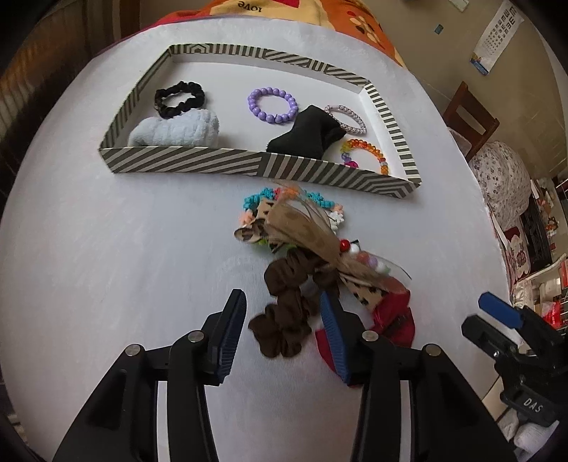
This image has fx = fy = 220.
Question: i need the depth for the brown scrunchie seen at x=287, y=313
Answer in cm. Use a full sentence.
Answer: In this image, the depth of the brown scrunchie seen at x=287, y=313 is roughly 13.2 centimetres.

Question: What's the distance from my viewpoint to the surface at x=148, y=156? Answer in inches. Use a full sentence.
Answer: The distance between the lens and the surface at x=148, y=156 is 5.7 inches.

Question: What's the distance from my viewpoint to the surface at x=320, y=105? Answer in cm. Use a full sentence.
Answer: The camera sees the surface at x=320, y=105 at a depth of 26.3 centimetres.

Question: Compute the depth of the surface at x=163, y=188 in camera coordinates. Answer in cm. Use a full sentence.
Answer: The camera sees the surface at x=163, y=188 at a depth of 16.6 centimetres.

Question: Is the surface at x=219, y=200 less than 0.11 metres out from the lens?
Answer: No.

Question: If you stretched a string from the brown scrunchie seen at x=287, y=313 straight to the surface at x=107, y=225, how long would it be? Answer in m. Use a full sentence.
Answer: A string stretched from the brown scrunchie seen at x=287, y=313 to the surface at x=107, y=225 would measure 0.163 metres.

